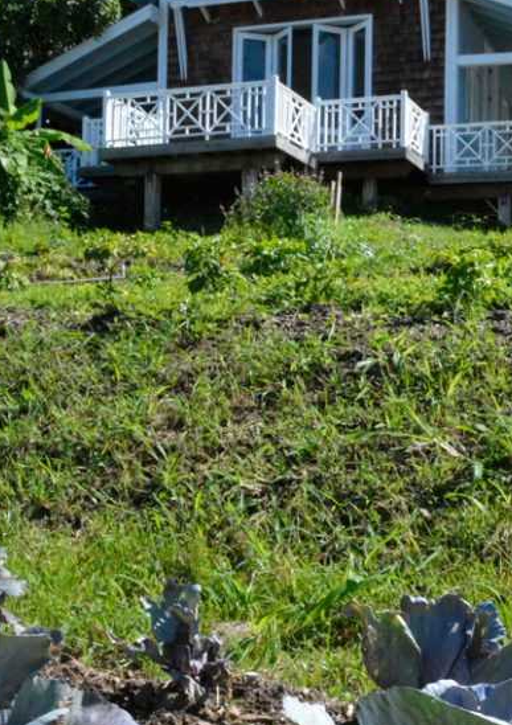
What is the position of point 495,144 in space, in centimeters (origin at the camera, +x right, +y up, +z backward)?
(349, 318, -1673)

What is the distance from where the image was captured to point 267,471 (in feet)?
15.4

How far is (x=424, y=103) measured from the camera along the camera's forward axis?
1772 cm

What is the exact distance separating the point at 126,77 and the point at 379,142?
23.4 feet

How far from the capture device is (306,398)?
5190 millimetres

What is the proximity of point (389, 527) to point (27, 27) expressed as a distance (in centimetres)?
2003

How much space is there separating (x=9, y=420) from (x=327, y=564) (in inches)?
81.8

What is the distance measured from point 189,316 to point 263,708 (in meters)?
3.85

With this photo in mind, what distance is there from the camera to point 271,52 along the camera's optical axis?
61.5ft

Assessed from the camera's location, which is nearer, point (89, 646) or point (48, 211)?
point (89, 646)

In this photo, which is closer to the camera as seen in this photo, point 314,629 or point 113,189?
point 314,629

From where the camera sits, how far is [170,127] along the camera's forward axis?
16.9 m

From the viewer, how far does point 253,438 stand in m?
4.92

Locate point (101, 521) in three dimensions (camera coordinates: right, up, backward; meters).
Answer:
(-0.60, -0.62, -4.55)

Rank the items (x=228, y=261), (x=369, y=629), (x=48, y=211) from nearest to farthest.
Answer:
(x=369, y=629), (x=228, y=261), (x=48, y=211)

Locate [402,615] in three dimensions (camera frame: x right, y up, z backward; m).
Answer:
(0.27, -0.47, -2.16)

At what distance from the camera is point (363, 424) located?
489cm

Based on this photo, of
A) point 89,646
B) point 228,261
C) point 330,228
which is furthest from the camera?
point 330,228

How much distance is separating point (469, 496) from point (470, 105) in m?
15.7

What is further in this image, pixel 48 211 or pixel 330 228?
pixel 48 211

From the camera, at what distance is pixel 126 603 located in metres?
3.71

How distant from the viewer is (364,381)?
16.9 feet

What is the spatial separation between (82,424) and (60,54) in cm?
1805
